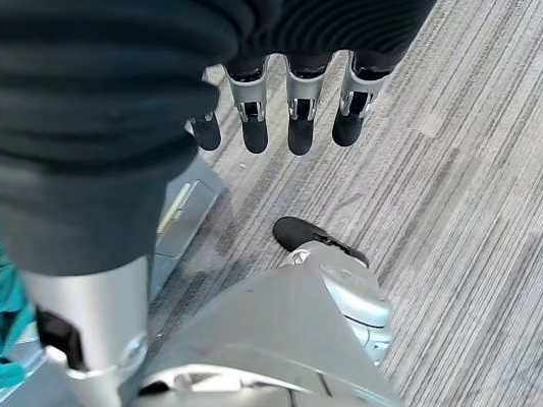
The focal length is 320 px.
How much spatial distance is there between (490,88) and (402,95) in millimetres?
155

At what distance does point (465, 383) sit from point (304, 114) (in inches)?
22.40

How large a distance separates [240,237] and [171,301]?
16.6cm

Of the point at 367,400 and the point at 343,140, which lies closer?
the point at 367,400

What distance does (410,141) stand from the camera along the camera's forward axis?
0.59m

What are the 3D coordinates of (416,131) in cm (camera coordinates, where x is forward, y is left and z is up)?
(59.7, -26.2, 12.9)

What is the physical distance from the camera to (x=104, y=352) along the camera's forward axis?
6.6 centimetres

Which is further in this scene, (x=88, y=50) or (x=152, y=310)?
(x=152, y=310)

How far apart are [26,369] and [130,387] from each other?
1.183ft

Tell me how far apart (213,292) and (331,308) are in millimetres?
395

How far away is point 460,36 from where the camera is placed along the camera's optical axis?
0.63 meters

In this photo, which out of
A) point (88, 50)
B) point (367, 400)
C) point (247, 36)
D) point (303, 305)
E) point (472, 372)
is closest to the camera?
point (88, 50)

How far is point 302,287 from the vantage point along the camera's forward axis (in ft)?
0.70

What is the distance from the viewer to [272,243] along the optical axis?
566 millimetres

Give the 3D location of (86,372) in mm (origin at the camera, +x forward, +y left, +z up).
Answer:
(67, 40, -36)

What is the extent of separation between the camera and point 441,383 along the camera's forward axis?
0.51 meters

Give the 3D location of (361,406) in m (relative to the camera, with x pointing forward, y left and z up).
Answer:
(0.097, -0.028, -0.064)

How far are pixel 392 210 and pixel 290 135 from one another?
440 mm

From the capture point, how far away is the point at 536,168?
1.868 ft

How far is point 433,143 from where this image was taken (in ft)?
1.94

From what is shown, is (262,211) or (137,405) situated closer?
(137,405)

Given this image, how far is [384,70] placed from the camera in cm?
12.0

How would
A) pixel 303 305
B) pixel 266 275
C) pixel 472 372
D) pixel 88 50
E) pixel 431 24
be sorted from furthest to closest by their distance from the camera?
1. pixel 431 24
2. pixel 472 372
3. pixel 266 275
4. pixel 303 305
5. pixel 88 50
